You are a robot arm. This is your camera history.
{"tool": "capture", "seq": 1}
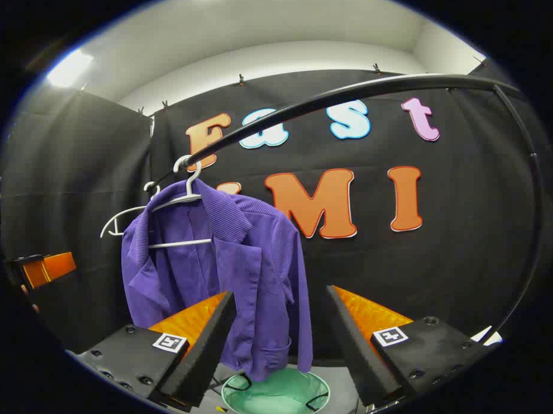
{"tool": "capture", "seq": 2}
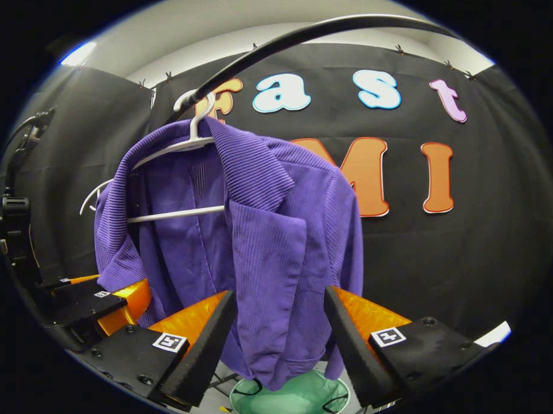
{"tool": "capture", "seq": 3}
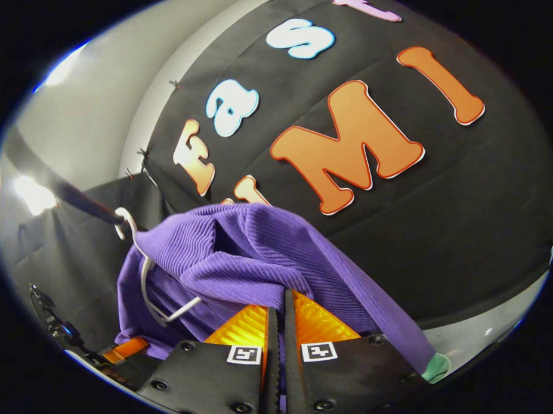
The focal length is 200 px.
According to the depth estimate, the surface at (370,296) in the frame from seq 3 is 11.3 cm from the camera.
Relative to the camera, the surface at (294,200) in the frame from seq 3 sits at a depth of 57.7 cm.
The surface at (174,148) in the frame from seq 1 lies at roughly 81.4 cm from the camera.
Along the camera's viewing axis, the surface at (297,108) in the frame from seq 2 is 60.2 cm out.
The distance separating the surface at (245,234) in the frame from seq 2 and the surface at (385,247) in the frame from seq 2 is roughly 58.7 cm.
